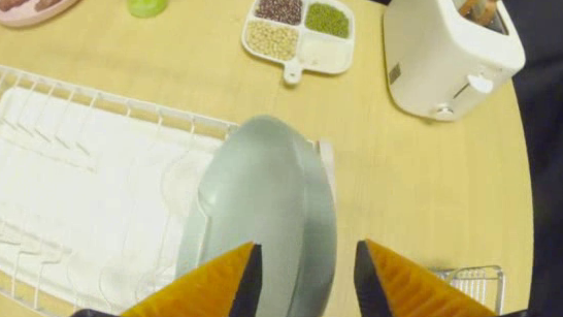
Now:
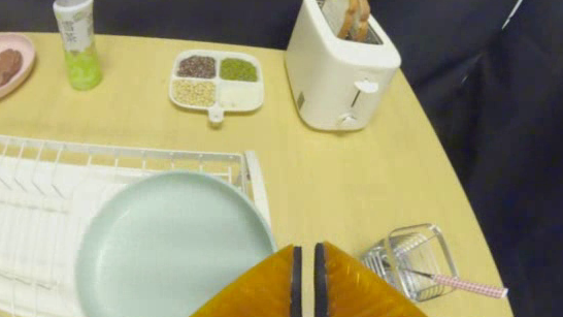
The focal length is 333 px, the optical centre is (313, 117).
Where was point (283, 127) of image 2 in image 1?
[366, 99]
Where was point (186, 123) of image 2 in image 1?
[255, 75]
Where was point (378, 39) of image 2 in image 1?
[503, 27]
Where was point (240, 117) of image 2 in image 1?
[320, 78]
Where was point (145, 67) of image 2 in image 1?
[219, 0]
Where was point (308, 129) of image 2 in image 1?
[395, 109]
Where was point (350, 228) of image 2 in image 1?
[408, 237]
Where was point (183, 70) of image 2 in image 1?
[262, 10]
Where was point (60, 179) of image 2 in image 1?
[92, 127]
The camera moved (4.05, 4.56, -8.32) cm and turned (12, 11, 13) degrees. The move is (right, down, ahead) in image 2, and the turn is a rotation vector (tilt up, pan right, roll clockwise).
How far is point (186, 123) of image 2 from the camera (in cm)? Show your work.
Same point in image 1: (255, 75)
Lens distortion: too large to triangulate
Depth by eye ≈ 48.8 cm
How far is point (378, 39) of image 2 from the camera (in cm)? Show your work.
Same point in image 1: (503, 27)
Lens distortion: too large to triangulate
Depth by eye ≈ 51.1 cm
